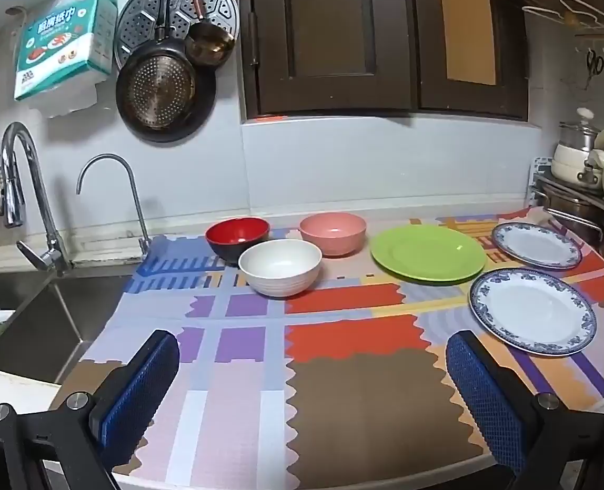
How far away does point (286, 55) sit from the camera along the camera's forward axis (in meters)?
0.59

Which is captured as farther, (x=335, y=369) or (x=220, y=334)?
(x=220, y=334)

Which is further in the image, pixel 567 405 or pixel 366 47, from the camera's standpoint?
pixel 366 47

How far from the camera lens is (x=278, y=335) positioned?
0.40 metres

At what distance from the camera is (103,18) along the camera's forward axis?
0.43m

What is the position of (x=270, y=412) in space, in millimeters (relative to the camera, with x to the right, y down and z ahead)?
(-32, 167, 291)

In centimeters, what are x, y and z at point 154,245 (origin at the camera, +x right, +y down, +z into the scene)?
(-30.2, 0.2, 61.5)

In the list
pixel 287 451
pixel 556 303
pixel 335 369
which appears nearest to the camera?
pixel 287 451

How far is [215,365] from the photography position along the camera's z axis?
355 millimetres

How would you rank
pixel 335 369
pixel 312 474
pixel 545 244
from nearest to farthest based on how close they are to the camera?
pixel 312 474 → pixel 335 369 → pixel 545 244

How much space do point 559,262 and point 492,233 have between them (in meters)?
0.16

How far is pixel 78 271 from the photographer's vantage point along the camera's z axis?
62.1cm

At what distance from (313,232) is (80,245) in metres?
0.58

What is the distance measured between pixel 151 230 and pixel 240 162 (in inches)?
10.21

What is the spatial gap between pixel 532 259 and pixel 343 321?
1.273ft

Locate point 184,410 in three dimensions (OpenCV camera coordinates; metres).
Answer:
(-0.124, 0.173, 0.292)

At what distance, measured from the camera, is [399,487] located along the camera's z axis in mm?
210

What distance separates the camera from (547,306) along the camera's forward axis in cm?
37.7

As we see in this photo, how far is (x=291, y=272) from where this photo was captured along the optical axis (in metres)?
0.53

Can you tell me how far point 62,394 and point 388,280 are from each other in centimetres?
50.3

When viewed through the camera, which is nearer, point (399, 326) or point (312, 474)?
point (312, 474)

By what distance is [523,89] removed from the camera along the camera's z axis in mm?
640

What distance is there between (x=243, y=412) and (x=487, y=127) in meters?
0.74
